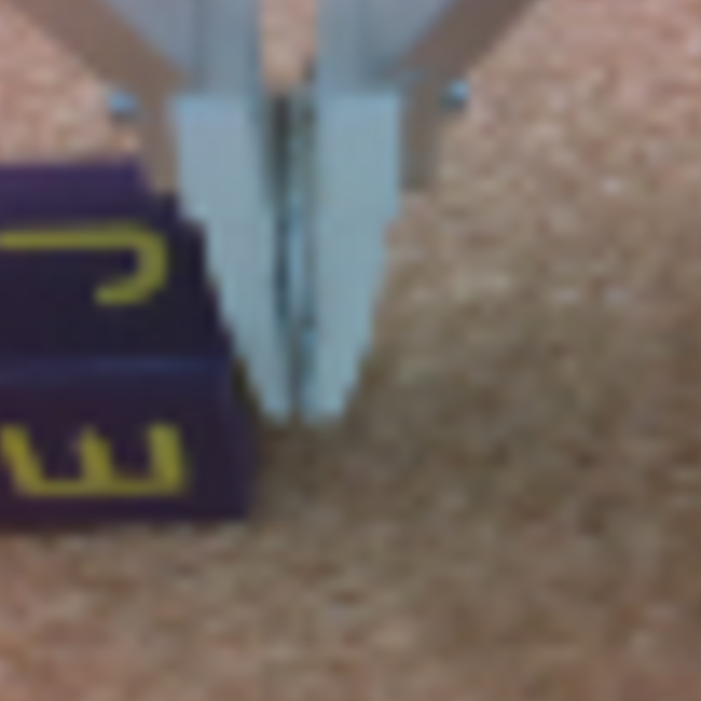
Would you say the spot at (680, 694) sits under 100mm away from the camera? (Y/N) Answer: N
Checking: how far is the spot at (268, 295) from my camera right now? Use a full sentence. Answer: The spot at (268, 295) sits 221mm from the camera.
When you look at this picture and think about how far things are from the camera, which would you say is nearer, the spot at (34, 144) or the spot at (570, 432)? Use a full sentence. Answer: Looking at the spot at (34, 144) and the spot at (570, 432), the camera sits closer to the spot at (570, 432).
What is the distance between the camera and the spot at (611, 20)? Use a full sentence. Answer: The spot at (611, 20) appears at a camera distance of 243mm.
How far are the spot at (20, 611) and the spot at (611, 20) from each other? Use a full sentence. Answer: The straight-line distance between the spot at (20, 611) and the spot at (611, 20) is 137mm.
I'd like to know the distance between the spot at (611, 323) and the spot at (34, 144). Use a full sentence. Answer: The actual distance between the spot at (611, 323) and the spot at (34, 144) is close to 96mm.
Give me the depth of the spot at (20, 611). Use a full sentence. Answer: The camera is separated from the spot at (20, 611) by 183mm.
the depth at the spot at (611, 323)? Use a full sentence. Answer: Measured from the camera, the spot at (611, 323) is 206mm away.
